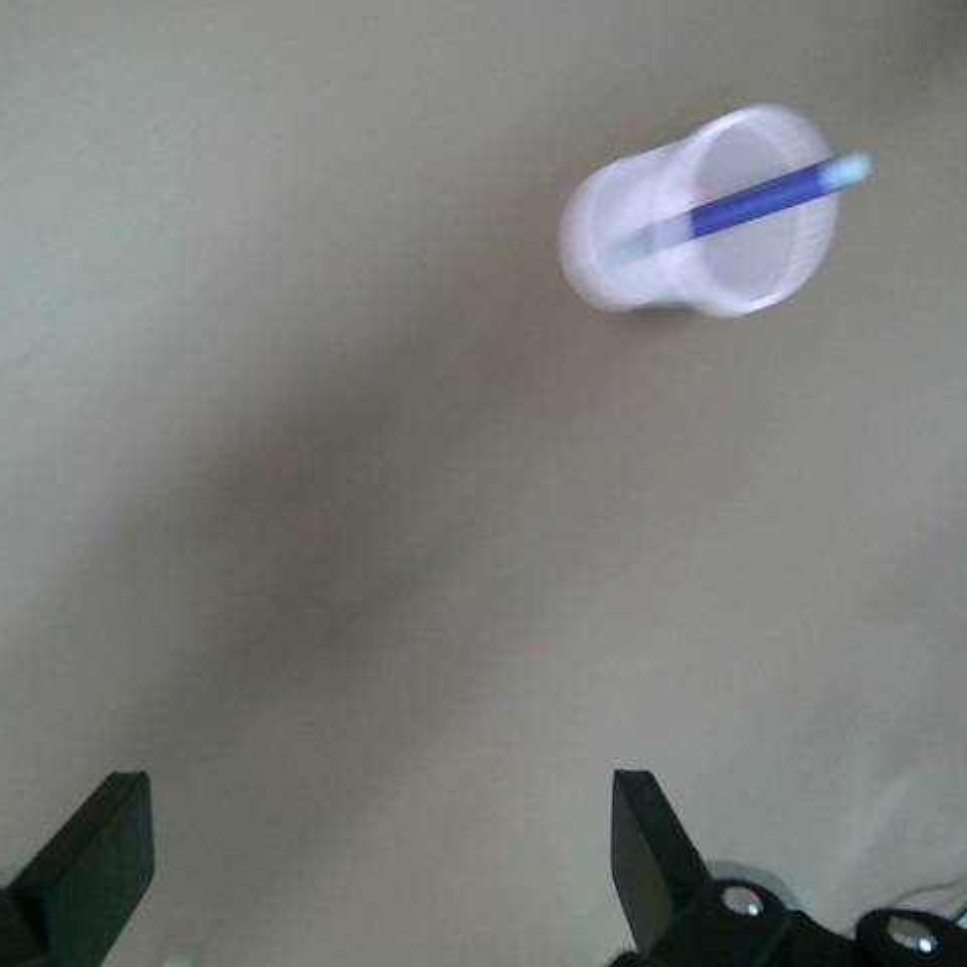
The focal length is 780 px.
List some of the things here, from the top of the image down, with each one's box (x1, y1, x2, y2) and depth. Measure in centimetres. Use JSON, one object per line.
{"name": "clear plastic cup", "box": [560, 105, 838, 316], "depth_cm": 39.0}
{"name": "blue pen", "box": [616, 153, 870, 258], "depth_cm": 32.7}

